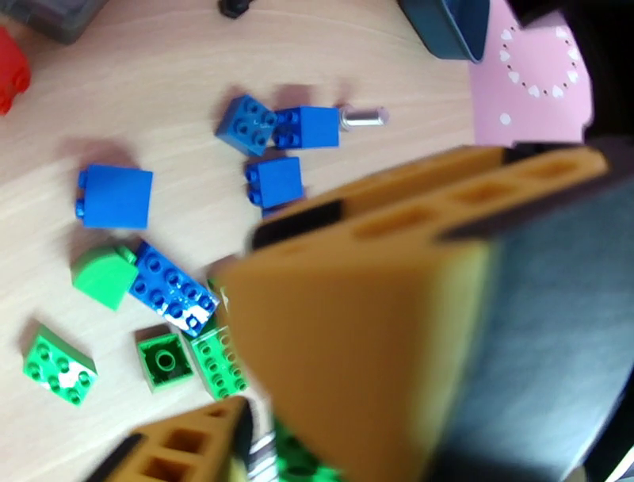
Query: If you measured from the camera, would pixel (481, 364) or pixel (85, 210) be closer?
Result: pixel (481, 364)
Query: Tell me if pixel (112, 93) is farther away than pixel (418, 97). (yes/no)
Result: no
Query: Determine whether pixel (183, 129) is located at a distance greater than 40 centimeters from the camera. (yes/no)
Result: no
Query: Let me check the distance from pixel (85, 210) to pixel (183, 129). A rough figure will do.
Result: 9 centimeters
Query: the camera and pixel (177, 40) more than 10 centimeters apart? (yes/no)
Result: yes
Query: Tell me how far into the scene pixel (93, 364) sits, measured from the camera. A rough figure will do.
Result: 17 centimeters
